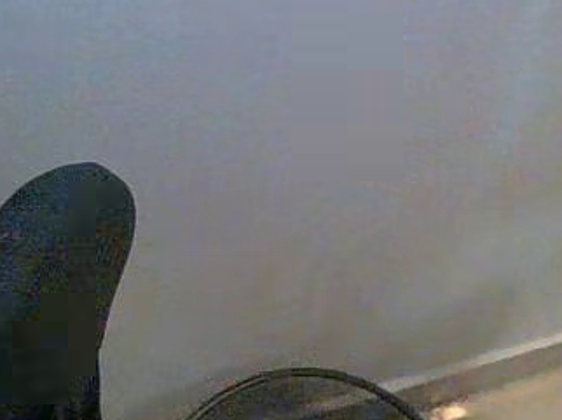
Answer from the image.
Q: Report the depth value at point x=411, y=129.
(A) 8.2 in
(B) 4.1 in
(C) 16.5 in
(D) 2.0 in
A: (C) 16.5 in
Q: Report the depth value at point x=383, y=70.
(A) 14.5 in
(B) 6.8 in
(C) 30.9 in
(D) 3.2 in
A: (A) 14.5 in
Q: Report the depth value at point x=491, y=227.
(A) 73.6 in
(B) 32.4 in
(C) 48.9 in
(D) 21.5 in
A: (D) 21.5 in
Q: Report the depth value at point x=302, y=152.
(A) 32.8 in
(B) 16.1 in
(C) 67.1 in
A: (B) 16.1 in
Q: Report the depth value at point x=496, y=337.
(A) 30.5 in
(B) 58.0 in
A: (A) 30.5 in
